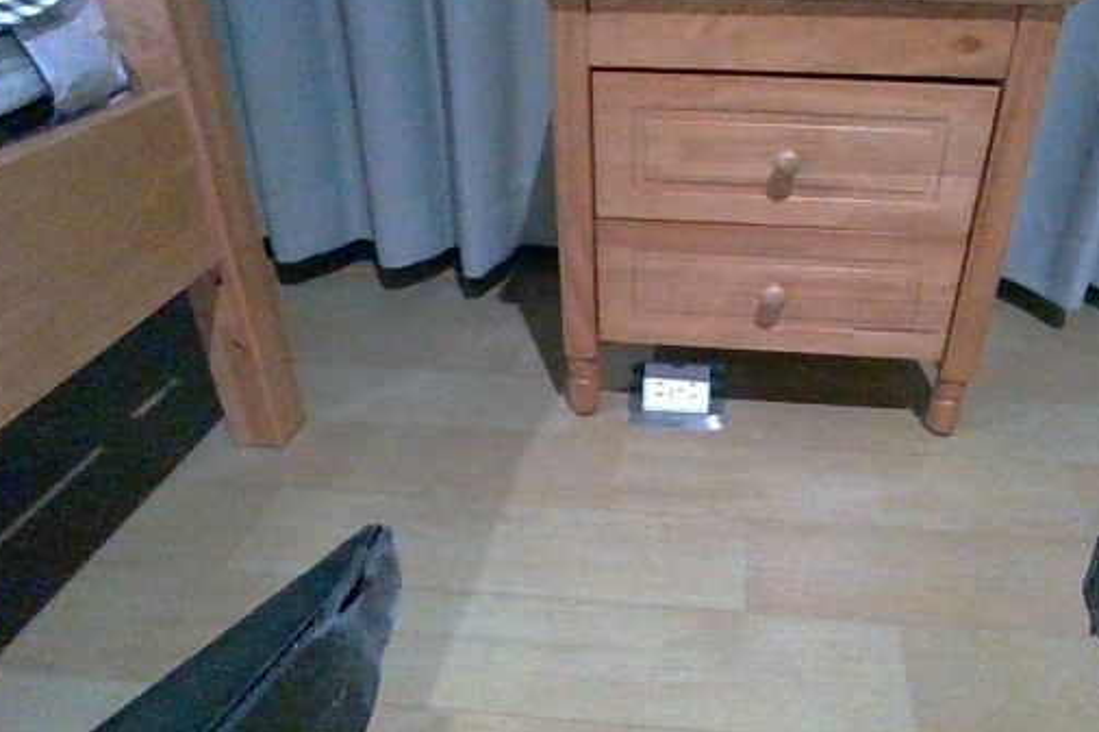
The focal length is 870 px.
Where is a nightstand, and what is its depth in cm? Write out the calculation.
Pixel: (800, 114)
Edge pixels: (557, 160), (1019, 186)
Apparent size = sqrt((1019 - 557)^2 + (186 - 160)^2) = 463 px
Real size ≈ 43.7 cm
Depth = focal length * real size / apparent size = 870 * 43.7 / 463 = 82.1 cm
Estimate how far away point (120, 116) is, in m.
0.67
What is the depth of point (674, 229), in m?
0.87
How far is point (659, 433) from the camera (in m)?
1.01
